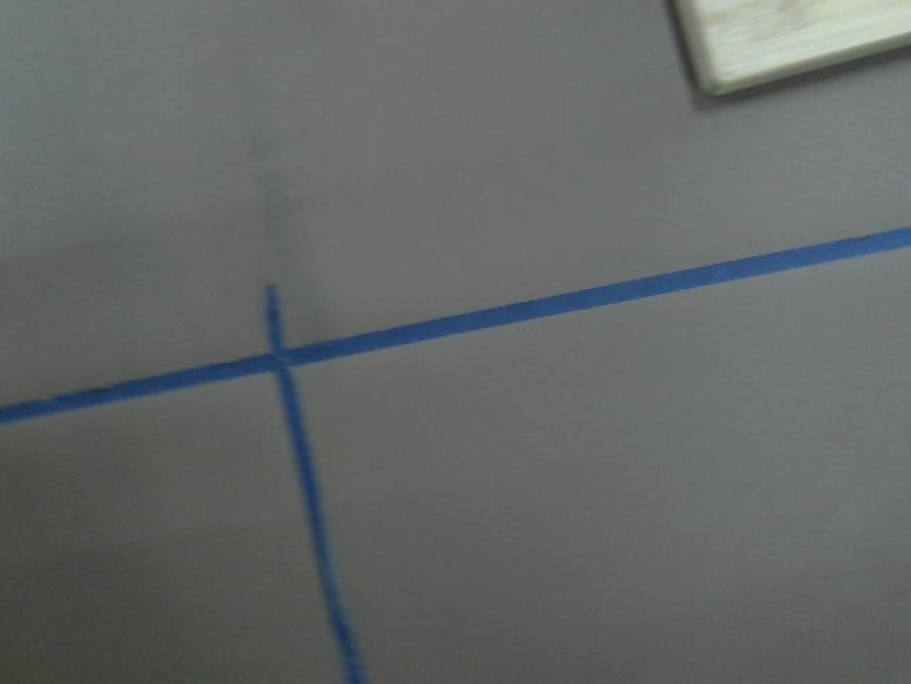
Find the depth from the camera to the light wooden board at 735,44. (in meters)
0.320 metres
